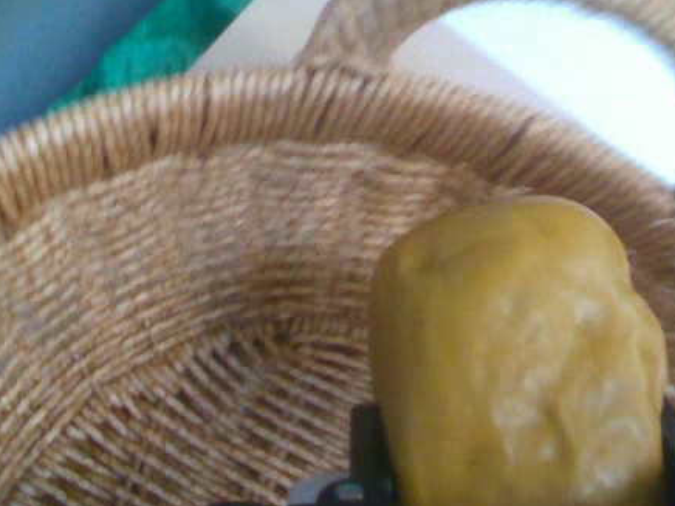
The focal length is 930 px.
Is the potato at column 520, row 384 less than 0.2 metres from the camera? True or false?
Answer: True
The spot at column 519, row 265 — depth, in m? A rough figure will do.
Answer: 0.15 metres
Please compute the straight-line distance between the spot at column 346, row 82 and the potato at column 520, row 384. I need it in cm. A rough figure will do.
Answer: 10 centimetres
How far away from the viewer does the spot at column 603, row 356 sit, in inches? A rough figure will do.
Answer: 6 inches
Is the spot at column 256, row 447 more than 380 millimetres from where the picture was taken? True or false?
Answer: False
